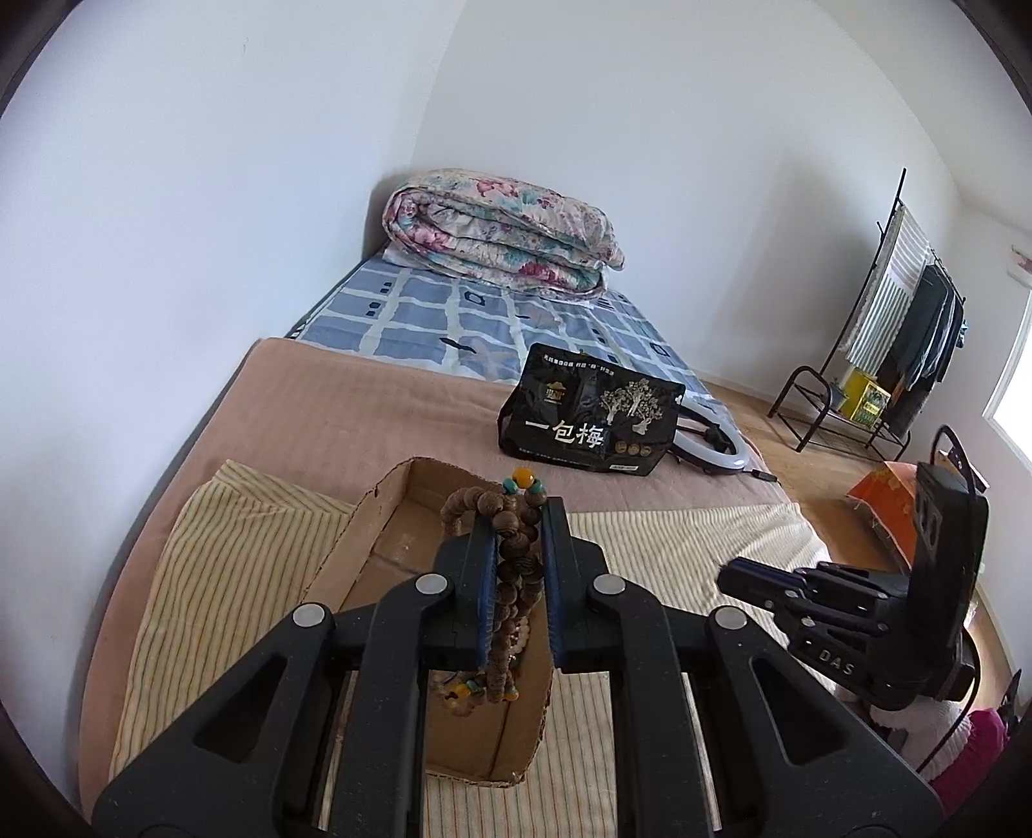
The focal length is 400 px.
Input: Wider than 2 in? I mean the black snack bag at <582, 411>. Write 1 for yes and 0 for no.
Output: 1
Input: Can you tell how far the black snack bag at <582, 411> is from the camera (inches)? A rough figure will do. Answer in a sentence.
Output: It's roughly 20 in from the lens.
Input: Camera distance of the cardboard box at <392, 536> (inches)? A rough figure will do. Tell me briefly.
Output: Roughly 14 in from the viewpoint.
